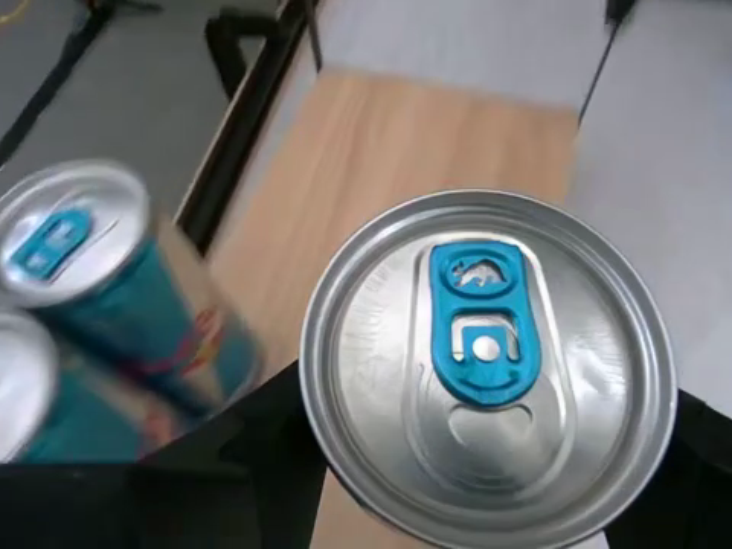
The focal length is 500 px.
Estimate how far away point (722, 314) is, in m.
0.324
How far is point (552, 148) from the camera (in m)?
0.334
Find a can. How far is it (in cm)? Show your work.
Pixel: (487, 371)
Edge pixels: (301, 369), (673, 369)
Size in pixels = 673 - 301 = 372 px
Real size ≈ 5.5 cm
Distance = focal length · real size / size in pixels = 500 · 5.5 / 372 = 7.4 cm
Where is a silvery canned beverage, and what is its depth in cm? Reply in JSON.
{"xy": [83, 260], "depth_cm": 14.2}
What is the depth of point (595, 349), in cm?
7.6
